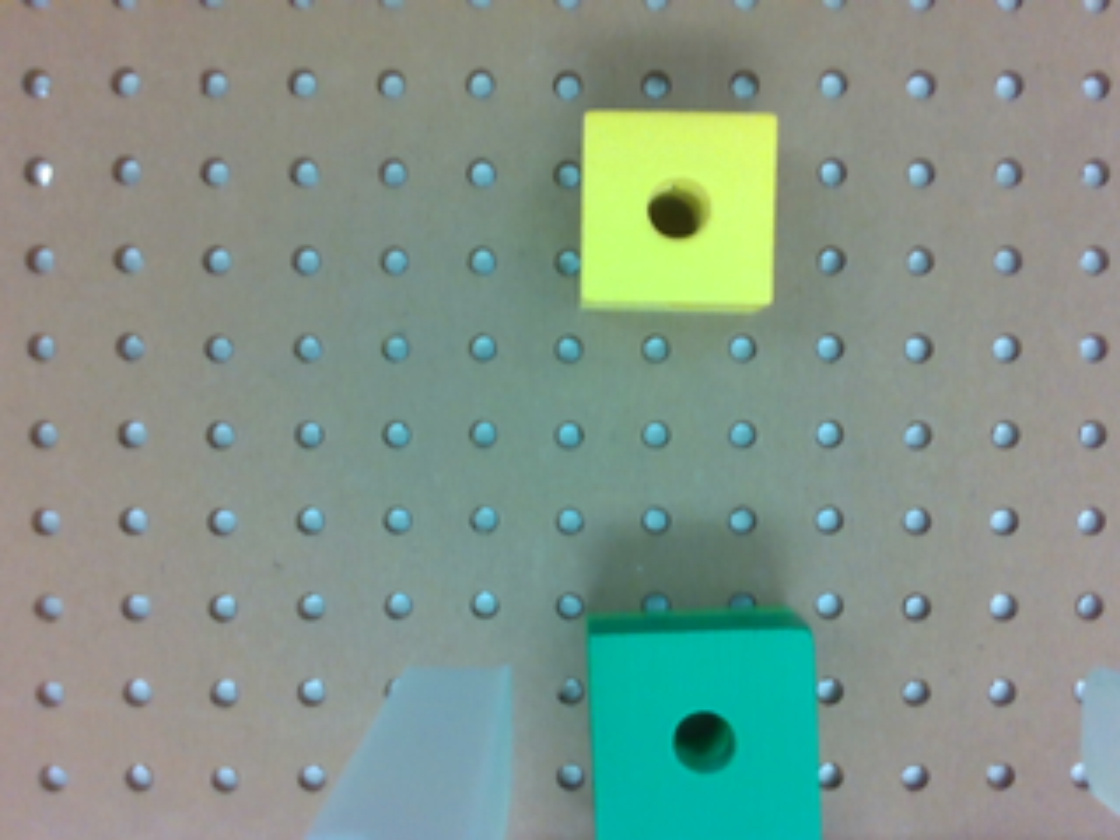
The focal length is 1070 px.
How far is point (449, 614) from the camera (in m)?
0.314
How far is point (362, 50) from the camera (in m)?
0.309
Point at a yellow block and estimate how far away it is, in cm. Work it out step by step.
Pixel: (677, 183)
Edge pixels: (679, 113), (679, 309)
Apparent size = 309 − 113 = 196 px
True size ≈ 5.1 cm
Depth = focal length × true size / apparent size = 1070 × 5.1 / 196 = 27.8 cm
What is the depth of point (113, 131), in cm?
30.9
